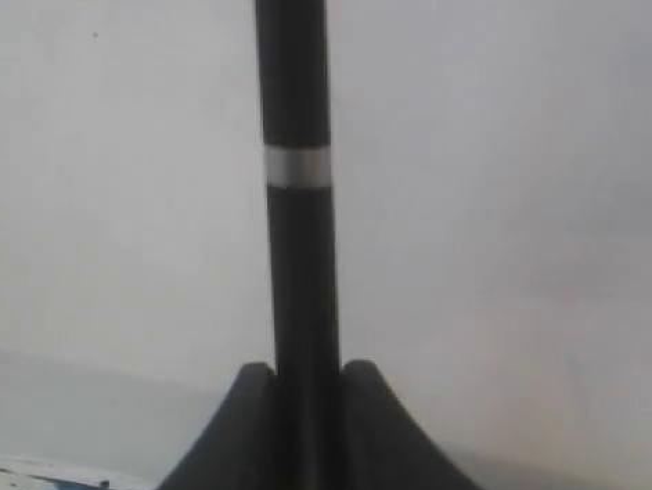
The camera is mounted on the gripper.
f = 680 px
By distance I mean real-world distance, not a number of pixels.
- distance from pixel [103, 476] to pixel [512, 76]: 127 mm
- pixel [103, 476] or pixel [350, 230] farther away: pixel [103, 476]
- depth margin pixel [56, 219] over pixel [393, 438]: 77 mm
